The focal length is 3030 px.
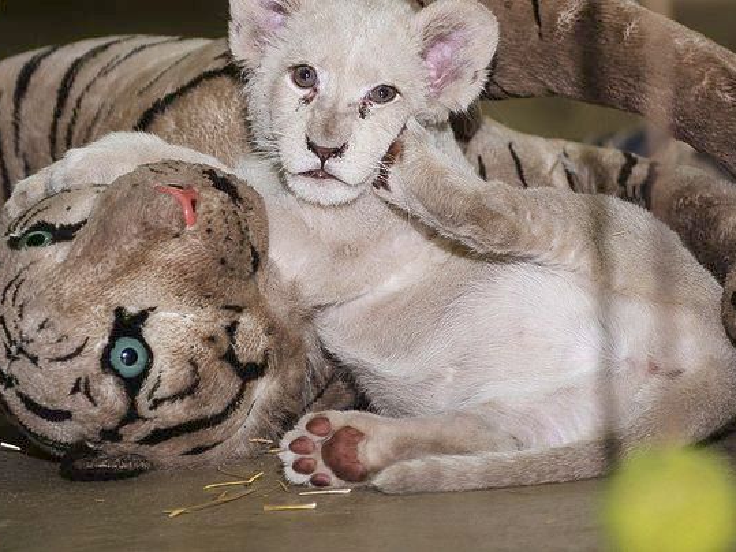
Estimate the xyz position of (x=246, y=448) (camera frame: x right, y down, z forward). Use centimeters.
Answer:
(-21, 29, 516)

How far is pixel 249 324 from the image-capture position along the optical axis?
4.91 metres

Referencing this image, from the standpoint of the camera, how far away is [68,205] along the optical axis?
4914 millimetres

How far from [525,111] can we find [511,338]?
8499mm

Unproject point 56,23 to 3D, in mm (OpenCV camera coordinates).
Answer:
(-2069, -1674, 20125)

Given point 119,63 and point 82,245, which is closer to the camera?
point 82,245

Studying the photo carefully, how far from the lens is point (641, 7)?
241 inches

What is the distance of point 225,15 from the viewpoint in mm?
6582

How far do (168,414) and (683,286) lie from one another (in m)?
1.06

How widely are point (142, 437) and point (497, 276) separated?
995 millimetres

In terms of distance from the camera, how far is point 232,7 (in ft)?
19.1

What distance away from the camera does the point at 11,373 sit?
15.5 ft

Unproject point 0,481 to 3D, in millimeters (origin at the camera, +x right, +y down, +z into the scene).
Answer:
(-649, 363, 5351)

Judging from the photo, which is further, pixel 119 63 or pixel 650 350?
pixel 119 63

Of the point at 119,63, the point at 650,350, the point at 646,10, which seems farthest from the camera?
the point at 119,63

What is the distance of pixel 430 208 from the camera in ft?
16.9

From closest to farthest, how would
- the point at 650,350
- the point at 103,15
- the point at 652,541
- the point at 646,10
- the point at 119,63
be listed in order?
1. the point at 652,541
2. the point at 650,350
3. the point at 646,10
4. the point at 119,63
5. the point at 103,15

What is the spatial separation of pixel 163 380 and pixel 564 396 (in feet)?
2.72

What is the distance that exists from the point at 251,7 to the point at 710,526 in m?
1.88

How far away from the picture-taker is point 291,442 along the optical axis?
4.84m

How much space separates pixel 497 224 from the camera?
202 inches

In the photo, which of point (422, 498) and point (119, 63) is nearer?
point (422, 498)

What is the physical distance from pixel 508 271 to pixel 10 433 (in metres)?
1.20
